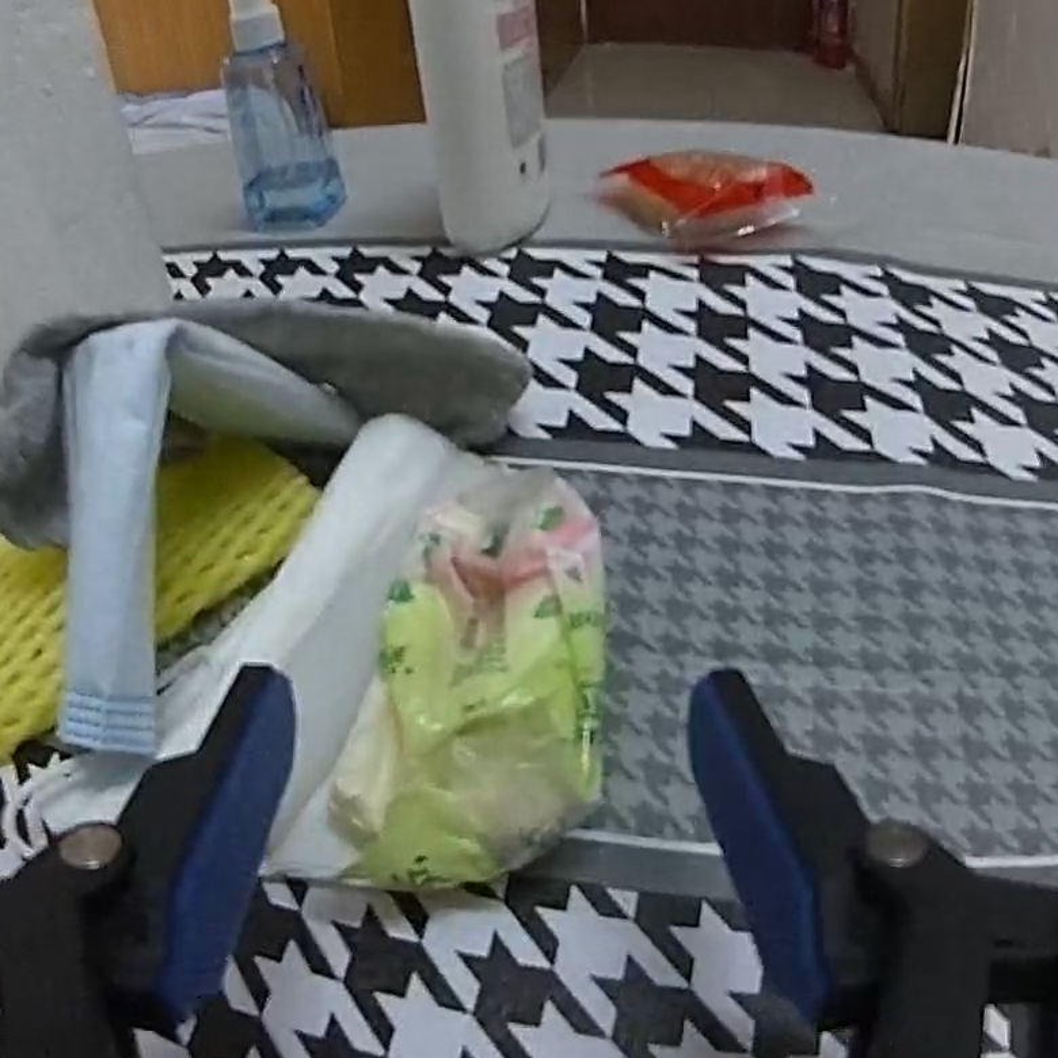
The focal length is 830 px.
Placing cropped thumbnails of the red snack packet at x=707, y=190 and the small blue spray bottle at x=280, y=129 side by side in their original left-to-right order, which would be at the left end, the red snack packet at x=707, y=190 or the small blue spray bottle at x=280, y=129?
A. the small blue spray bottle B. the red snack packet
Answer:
A.
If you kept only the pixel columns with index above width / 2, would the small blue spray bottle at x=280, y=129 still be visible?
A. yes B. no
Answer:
B.
